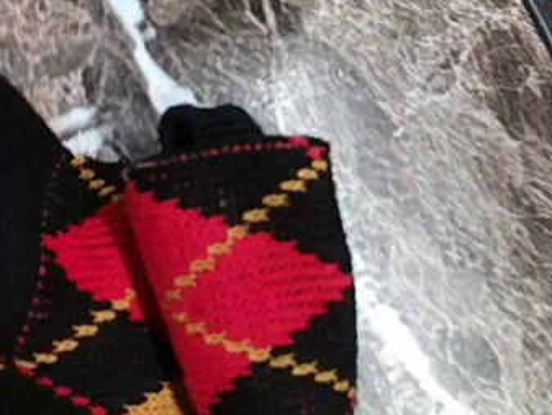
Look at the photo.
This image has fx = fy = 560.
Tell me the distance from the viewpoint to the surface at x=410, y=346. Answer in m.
0.111 m.
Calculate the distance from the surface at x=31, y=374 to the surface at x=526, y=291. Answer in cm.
10.3 cm or so.
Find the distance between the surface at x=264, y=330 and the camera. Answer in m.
The depth is 0.077 m.
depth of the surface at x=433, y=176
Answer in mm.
Close to 118 mm.
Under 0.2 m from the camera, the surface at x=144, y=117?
yep
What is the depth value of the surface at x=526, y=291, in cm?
It's roughly 11.8 cm from the lens.
